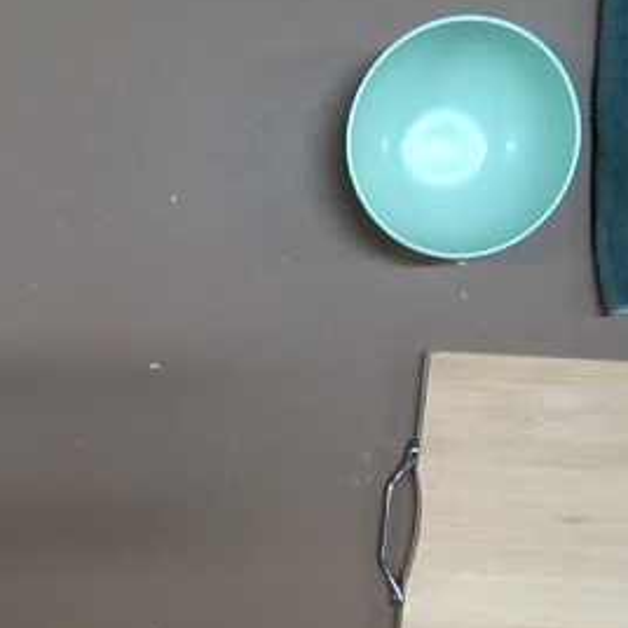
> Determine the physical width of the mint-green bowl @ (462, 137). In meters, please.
about 0.135 meters
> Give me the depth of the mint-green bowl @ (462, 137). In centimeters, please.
about 55.5 centimeters
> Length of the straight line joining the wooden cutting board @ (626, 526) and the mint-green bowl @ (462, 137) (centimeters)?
about 27.8 centimeters
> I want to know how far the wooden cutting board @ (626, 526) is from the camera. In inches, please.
about 23.8 inches
